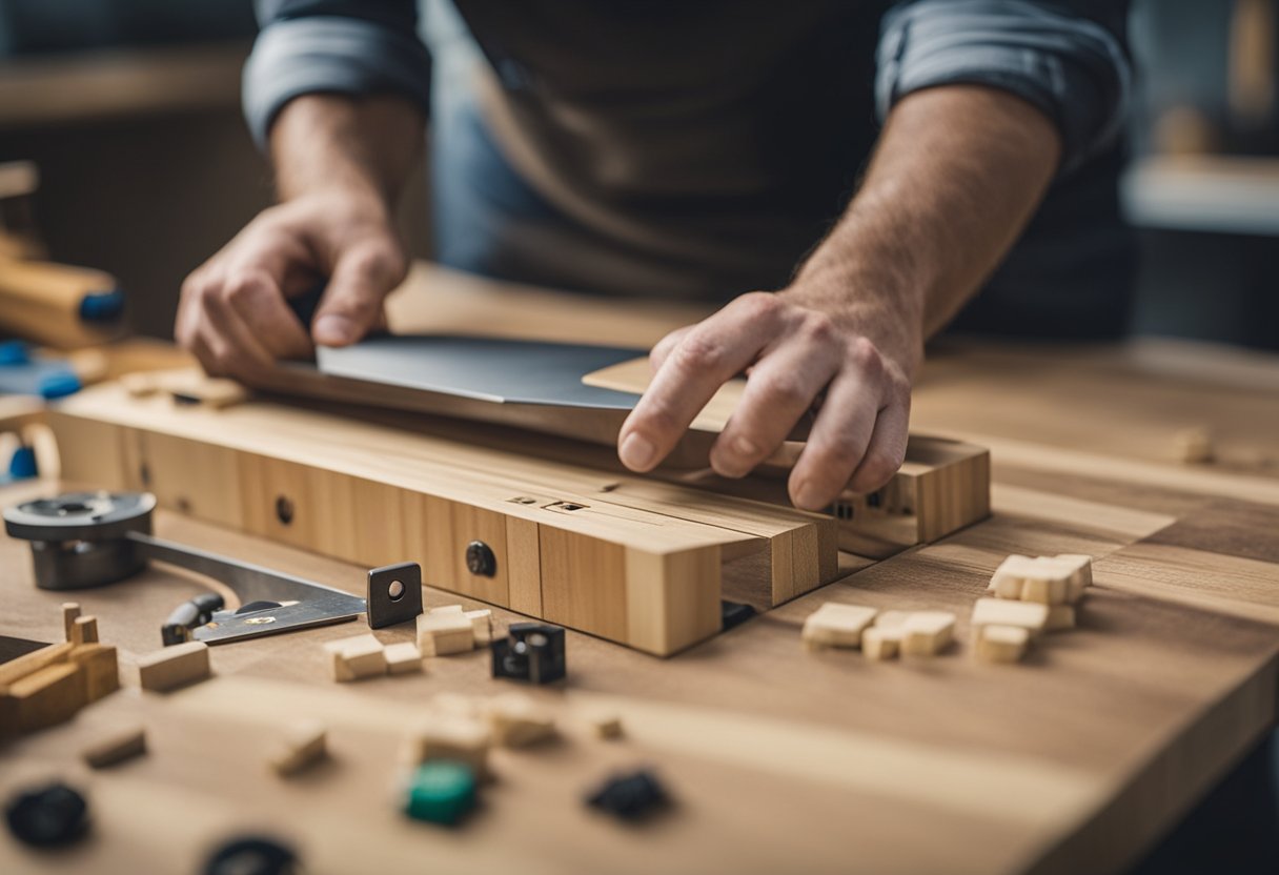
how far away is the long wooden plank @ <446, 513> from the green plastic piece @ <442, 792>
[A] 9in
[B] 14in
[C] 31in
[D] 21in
[A]
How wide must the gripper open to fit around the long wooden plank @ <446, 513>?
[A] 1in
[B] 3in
[B]
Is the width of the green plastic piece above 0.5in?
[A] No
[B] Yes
[B]
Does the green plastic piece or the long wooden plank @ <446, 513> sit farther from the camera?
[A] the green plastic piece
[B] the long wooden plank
[B]
